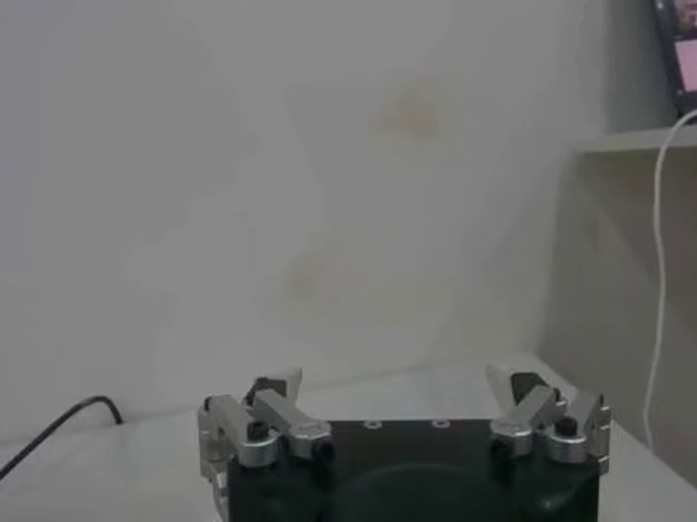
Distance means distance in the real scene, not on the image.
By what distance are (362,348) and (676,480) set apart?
0.351 meters

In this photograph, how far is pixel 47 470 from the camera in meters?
0.505

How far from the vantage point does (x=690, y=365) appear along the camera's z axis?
0.645 m

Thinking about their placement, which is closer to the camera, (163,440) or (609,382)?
(163,440)

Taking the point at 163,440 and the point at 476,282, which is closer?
the point at 163,440

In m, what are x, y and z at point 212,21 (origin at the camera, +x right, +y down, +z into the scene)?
(-0.149, -0.263, 0.524)

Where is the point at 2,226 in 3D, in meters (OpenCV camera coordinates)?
(-0.390, -0.039, 0.546)

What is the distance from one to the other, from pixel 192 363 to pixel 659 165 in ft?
1.794

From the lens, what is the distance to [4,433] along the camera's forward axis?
0.576 metres

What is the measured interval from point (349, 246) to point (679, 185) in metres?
0.447

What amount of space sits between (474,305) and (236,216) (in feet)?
1.049

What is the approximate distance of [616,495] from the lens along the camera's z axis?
33.8 cm

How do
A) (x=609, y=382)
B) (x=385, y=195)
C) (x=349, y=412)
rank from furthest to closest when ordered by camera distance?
(x=609, y=382), (x=385, y=195), (x=349, y=412)

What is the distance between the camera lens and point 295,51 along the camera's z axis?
0.537m

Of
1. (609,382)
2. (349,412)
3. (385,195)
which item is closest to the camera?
(349,412)

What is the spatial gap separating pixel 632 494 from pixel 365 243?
367 millimetres

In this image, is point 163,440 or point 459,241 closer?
point 163,440

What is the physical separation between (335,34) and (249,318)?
347mm

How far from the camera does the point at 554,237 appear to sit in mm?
601

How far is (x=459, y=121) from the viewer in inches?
22.31

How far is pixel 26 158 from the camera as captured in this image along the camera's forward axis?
533mm

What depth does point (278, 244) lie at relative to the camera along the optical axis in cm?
56.8

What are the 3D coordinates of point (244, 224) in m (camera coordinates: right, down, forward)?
(-0.121, -0.043, 0.561)
